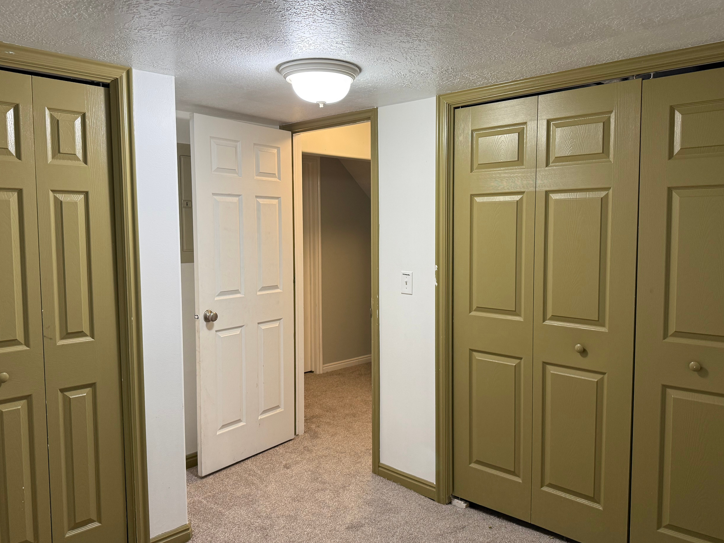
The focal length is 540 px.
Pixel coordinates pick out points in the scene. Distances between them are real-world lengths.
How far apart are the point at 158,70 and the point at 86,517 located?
1888mm

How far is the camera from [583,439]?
2.36m

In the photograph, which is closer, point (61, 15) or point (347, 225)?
point (61, 15)

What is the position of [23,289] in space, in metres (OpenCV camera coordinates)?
(-1.30, 0.07, 2.06)

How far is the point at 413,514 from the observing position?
270 cm

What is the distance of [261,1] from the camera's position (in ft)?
5.05

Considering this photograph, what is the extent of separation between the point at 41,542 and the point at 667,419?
99.5 inches

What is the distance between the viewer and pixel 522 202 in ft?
8.10

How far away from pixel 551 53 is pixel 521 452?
1774 mm

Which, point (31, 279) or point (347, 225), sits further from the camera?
point (347, 225)

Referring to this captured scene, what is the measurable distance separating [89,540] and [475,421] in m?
1.81

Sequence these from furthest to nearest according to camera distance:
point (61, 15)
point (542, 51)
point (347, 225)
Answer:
1. point (347, 225)
2. point (542, 51)
3. point (61, 15)

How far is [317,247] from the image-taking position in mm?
5117

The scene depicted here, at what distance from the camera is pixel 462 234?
8.81 feet

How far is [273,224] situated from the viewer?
338 cm

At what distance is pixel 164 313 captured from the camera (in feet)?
7.78

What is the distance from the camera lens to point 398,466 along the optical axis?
9.94 ft

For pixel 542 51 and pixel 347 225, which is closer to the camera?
pixel 542 51

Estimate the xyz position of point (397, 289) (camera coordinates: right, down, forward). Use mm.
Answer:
(199, 103, 2969)

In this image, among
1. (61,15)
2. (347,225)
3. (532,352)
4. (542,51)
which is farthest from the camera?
(347,225)

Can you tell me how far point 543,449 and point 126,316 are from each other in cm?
196

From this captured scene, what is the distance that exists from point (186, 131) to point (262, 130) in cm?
44

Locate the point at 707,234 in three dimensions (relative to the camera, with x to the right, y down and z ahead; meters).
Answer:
(1.30, -0.14, 2.00)
